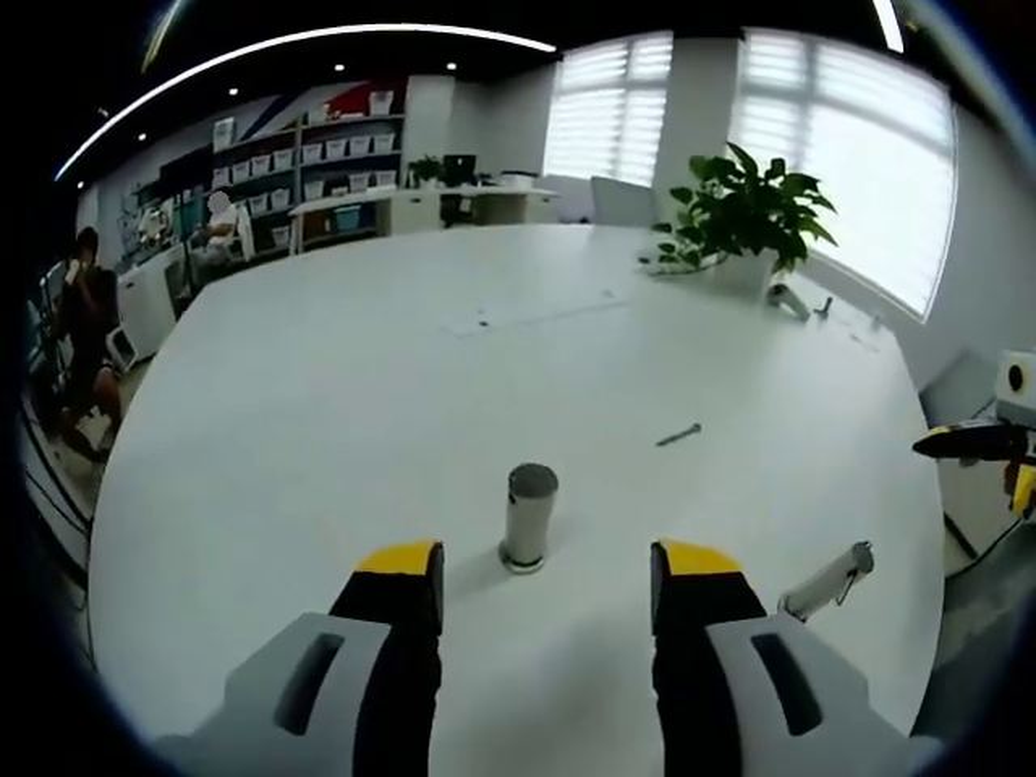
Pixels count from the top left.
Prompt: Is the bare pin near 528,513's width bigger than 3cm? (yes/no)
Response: no

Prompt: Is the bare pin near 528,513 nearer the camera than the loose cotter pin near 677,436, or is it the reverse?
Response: the bare pin

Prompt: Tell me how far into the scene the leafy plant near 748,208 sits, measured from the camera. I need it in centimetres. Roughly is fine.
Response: 58cm

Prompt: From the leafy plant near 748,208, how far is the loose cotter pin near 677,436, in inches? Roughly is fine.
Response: 26in

